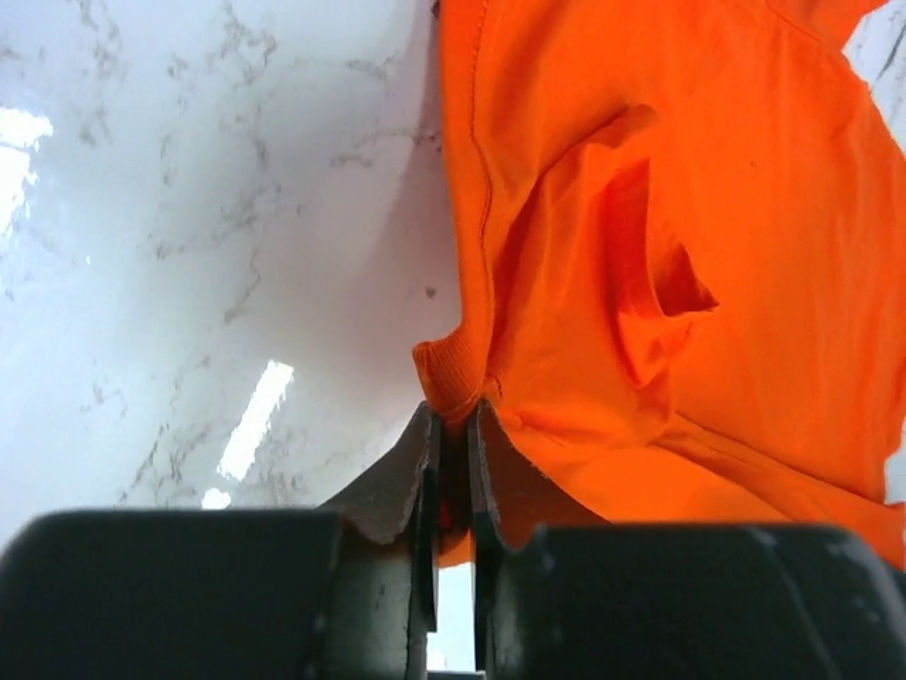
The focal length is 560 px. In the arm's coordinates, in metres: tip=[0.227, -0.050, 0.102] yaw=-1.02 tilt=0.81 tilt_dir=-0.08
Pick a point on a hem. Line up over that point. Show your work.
Hem: at (456, 371)
Going straight down, the gripper lands at: (335, 338)
Offset right in the image ≈ -0.008 m (measured parallel to the ground, though from here the point appears right of the landing spot)
Offset up in the image ≈ 0.017 m (measured parallel to the ground, though from here the point appears below the landing spot)
Image right, in the arm's axes = (cos(yaw), sin(yaw)) = (cos(-1.02), sin(-1.02)) = (0.523, -0.852)
Image up, in the arm's axes = (-sin(yaw), cos(yaw)) = (0.852, 0.523)
Move = offset right × image right + offset up × image up = -0.008 × (0.523, -0.852) + 0.017 × (0.852, 0.523) = (0.010, 0.016) m
New position = tip + move = (0.227, -0.050) + (0.010, 0.016) = (0.237, -0.034) m
Length of the move = √(0.010² + 0.016²) = 0.019 m
Lined up to begin with (within 0.02 m)? 0.019 < 0.02, so yes
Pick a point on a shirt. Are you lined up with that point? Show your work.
Shirt: at (680, 255)
Going straight down, the gripper lands at: (335, 338)
Offset right in the image ≈ 0.185 m
Offset up in the image ≈ 0.025 m
Image right, in the arm's axes = (cos(yaw), sin(yaw)) = (cos(-1.02), sin(-1.02)) = (0.523, -0.852)
Image up, in the arm's axes = (-sin(yaw), cos(yaw)) = (0.852, 0.523)
Move = offset right × image right + offset up × image up = 0.185 × (0.523, -0.852) + 0.025 × (0.852, 0.523) = (0.118, -0.145) m
New position = tip + move = (0.227, -0.050) + (0.118, -0.145) = (0.345, -0.195) m
Length of the move = √(0.118² + (-0.145)²) = 0.187 m
Lined up (within 0.02 m)? 0.187 ≥ 0.02, so no
